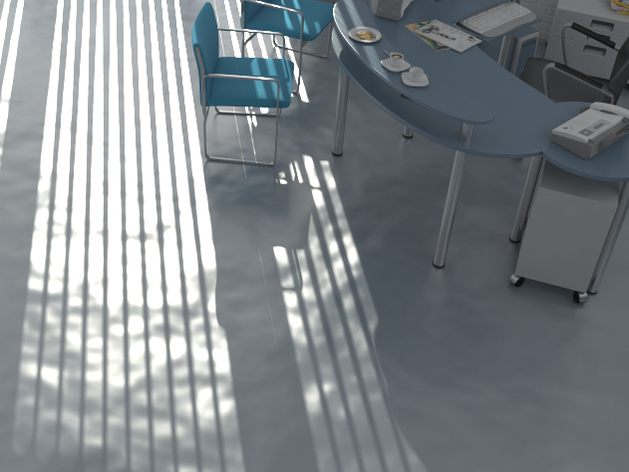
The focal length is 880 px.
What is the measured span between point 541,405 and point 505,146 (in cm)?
114

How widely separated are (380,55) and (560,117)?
90 centimetres

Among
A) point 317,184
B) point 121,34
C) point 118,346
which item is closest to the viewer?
point 118,346

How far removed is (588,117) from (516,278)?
0.84 m

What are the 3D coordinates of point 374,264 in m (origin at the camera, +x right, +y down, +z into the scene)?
(0.30, 0.14, 4.39)

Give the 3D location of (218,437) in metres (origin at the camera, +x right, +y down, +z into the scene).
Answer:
(-0.38, 0.81, 3.53)

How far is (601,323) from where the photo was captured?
4.17 m

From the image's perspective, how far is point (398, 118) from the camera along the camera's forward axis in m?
4.04

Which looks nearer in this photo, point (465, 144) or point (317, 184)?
point (465, 144)

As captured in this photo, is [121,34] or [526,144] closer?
[526,144]

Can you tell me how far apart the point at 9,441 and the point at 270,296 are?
1.32 metres

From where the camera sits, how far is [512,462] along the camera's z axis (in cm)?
352

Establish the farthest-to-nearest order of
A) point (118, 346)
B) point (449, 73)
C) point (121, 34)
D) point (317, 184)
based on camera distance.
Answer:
point (121, 34) > point (317, 184) > point (449, 73) > point (118, 346)

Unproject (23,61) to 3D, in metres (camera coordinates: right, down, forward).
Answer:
(-1.83, -1.10, 5.67)

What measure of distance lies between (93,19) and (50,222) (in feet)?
7.25

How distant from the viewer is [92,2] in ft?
20.9

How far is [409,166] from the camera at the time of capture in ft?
16.6

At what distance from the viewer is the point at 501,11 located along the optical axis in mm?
5062

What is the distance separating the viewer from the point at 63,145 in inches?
197

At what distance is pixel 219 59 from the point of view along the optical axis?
508 cm

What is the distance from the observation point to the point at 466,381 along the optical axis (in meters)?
3.83

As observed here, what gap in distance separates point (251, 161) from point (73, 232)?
108 cm

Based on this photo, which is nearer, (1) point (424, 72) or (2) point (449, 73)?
(1) point (424, 72)
